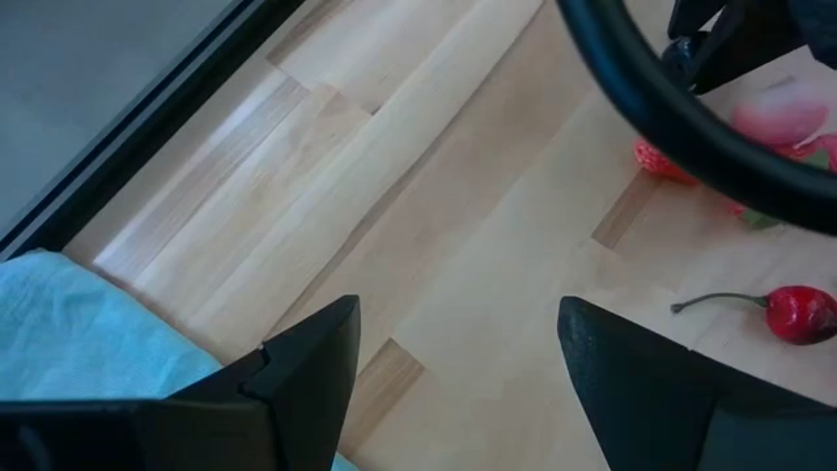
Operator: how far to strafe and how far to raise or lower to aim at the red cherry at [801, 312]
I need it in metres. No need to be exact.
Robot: In the plane normal to the approach direction, the tool must move to align with the red cherry at [801, 312] by 0.13 meters right and 0.03 meters down.
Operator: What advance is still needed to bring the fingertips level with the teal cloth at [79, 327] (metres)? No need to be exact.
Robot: Depth-wise, along the approach, the teal cloth at [79, 327] lies in front of the fingers by 0.09 meters.
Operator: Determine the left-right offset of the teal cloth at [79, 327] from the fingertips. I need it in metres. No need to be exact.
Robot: The left-right offset of the teal cloth at [79, 327] with respect to the end effector is 0.19 meters left.
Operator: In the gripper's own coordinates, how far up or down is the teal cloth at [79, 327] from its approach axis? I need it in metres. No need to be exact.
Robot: The gripper's vertical error to the teal cloth at [79, 327], expressed in its own frame, is 0.06 meters down.
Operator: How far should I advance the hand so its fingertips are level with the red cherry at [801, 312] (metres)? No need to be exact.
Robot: Ignoring sideways offset, the red cherry at [801, 312] is ahead of the fingertips along the tool axis by 0.05 meters.
